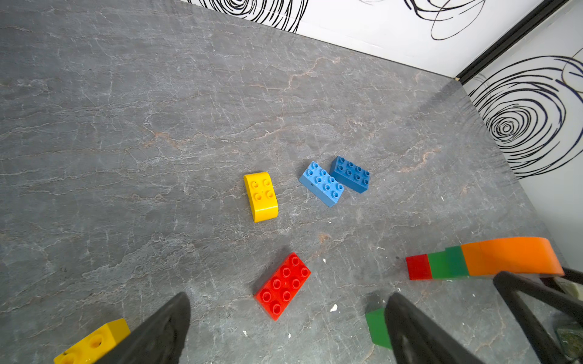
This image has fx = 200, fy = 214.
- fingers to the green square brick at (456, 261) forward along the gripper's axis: 0.119 m
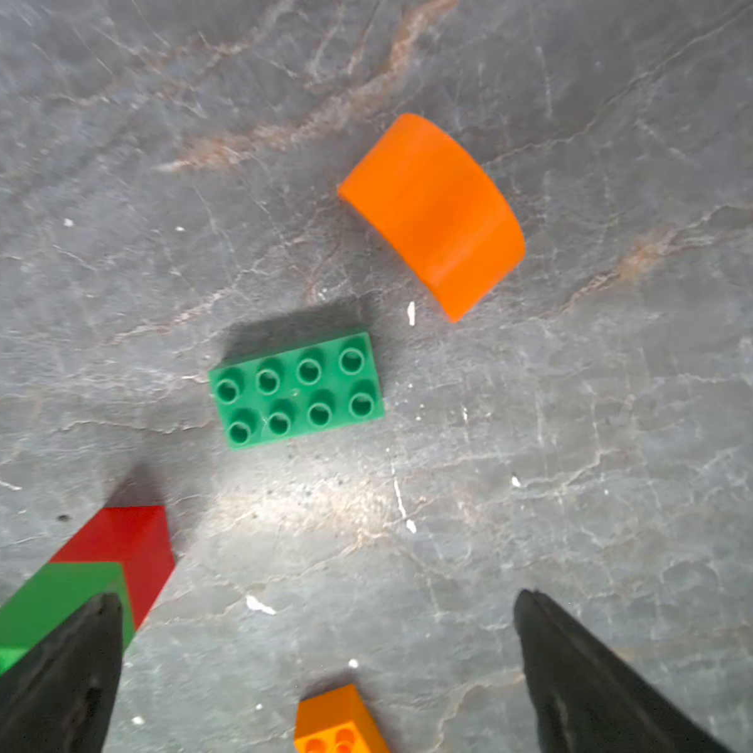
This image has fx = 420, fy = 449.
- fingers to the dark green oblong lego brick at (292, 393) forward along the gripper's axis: 0.080 m
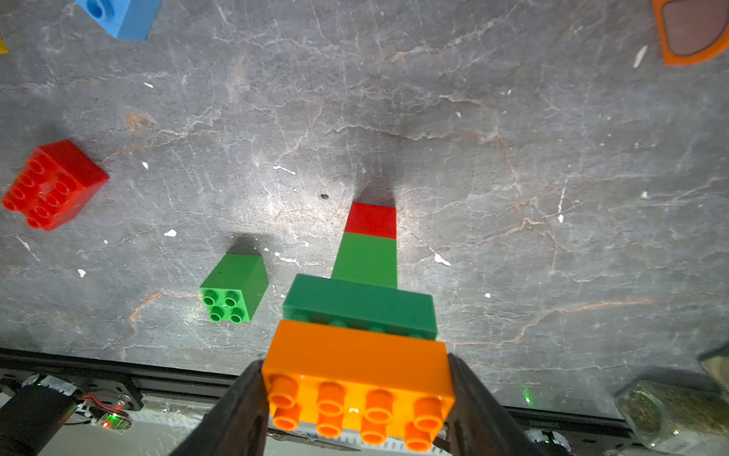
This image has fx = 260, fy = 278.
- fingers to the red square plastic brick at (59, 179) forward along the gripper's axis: 0.101 m
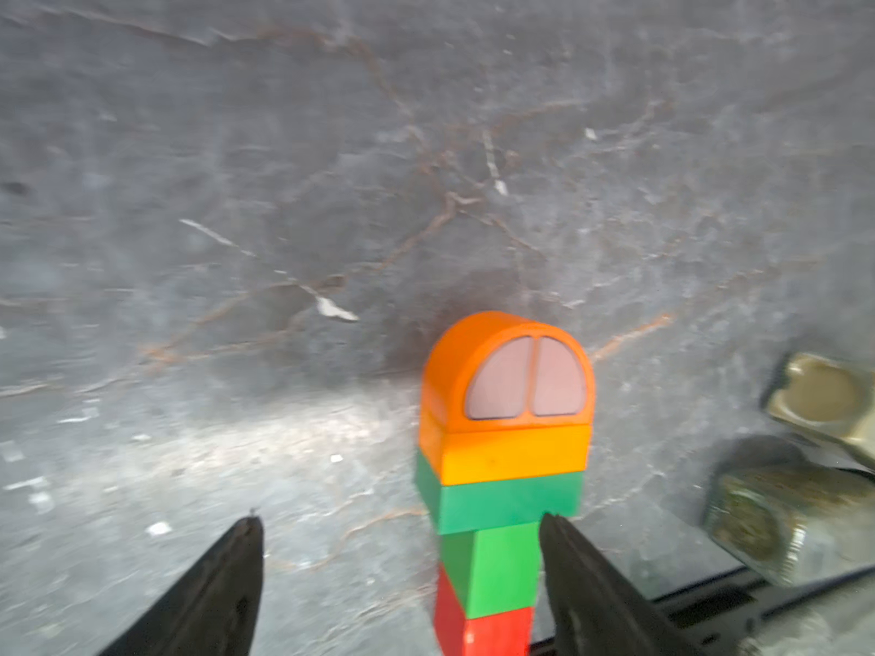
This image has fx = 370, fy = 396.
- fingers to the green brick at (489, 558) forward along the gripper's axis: 0.031 m
